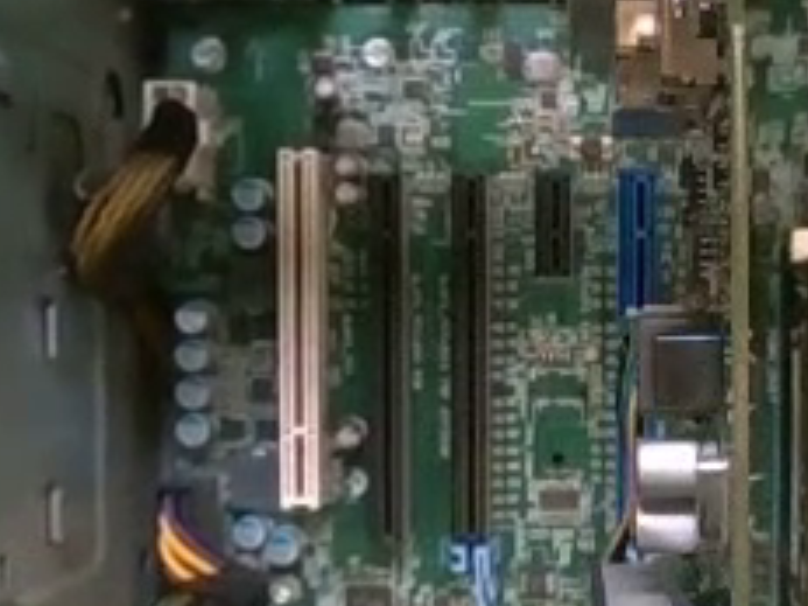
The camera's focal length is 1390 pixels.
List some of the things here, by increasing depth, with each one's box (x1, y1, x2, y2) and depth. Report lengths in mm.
black yellow cable bundle: [70, 98, 199, 298]; 271 mm
black yellow cable bundle: [154, 504, 224, 588]; 309 mm
black memory slot: [448, 175, 493, 539]; 336 mm
black memory slot: [364, 172, 413, 539]; 336 mm

